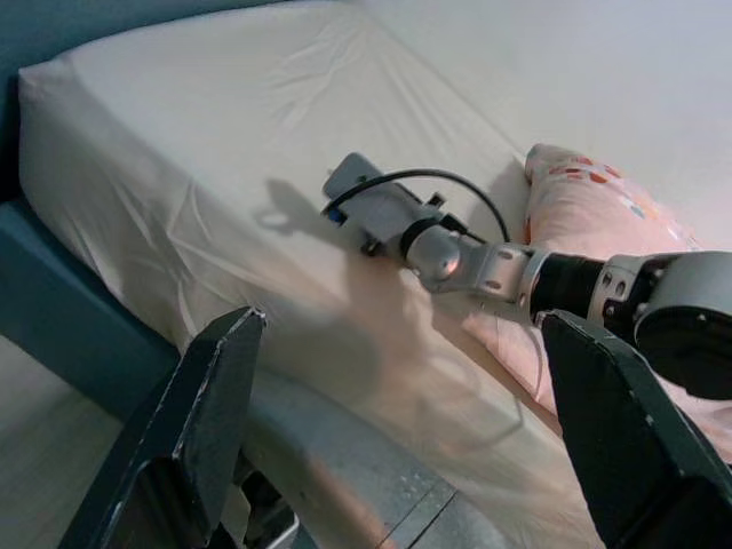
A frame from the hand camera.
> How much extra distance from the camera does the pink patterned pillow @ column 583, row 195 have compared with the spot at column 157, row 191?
Looks like 247mm.
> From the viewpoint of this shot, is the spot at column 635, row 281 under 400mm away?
Yes
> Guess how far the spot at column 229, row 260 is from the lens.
I'd say 405mm.
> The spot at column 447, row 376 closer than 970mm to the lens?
Yes
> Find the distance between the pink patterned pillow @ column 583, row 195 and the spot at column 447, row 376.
Roughly 388mm.
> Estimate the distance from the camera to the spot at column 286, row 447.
I'd say 348mm.
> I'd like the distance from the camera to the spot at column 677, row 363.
About 249mm.
